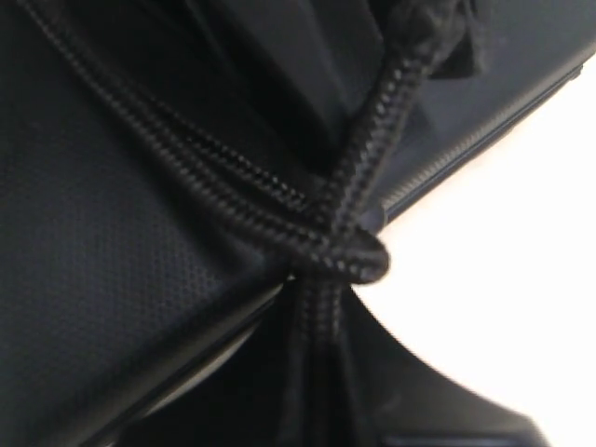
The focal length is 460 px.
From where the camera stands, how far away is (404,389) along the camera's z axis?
0.065 metres

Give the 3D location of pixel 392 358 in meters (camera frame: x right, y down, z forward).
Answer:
(0.016, 0.025, 0.077)

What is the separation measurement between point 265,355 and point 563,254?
16.1cm

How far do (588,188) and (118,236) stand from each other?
196mm

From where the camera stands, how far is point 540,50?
0.469 ft

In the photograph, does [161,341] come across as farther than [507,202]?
No

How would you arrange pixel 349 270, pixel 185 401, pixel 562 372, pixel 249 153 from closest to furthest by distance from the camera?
pixel 185 401, pixel 349 270, pixel 249 153, pixel 562 372

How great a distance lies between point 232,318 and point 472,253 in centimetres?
11.7

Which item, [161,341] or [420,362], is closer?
[420,362]

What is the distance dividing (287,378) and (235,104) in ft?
0.236

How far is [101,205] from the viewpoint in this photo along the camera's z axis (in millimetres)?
105

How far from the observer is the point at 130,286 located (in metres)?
0.100

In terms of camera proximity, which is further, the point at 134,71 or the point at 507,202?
the point at 507,202

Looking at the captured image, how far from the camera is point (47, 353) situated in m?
0.095

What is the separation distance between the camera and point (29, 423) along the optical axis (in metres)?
0.094

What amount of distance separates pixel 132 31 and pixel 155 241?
58 millimetres

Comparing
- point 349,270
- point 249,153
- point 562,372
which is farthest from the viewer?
point 562,372

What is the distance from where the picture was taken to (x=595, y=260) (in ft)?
0.630

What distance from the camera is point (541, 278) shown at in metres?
0.186

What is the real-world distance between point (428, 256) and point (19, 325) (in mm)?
139

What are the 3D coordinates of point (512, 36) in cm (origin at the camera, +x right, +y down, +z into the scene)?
(6.6, -5.1, 14.1)

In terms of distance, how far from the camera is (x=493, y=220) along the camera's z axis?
19.1 cm

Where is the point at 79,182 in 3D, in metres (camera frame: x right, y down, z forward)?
(-0.050, -0.005, 0.106)
